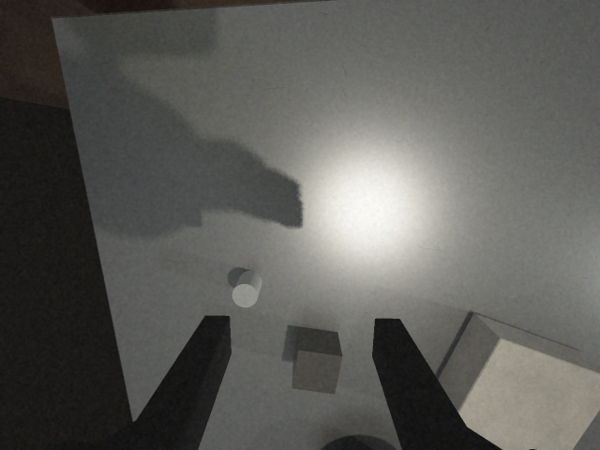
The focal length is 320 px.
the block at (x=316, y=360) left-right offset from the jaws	Right 1.0cm.
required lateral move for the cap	Left.
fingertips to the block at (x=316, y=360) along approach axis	9.8cm.
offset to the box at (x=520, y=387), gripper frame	Right 16.1cm, then down 10.3cm, then forward 9.5cm.
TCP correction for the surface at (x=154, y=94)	Left 10.6cm, then up 10.6cm.
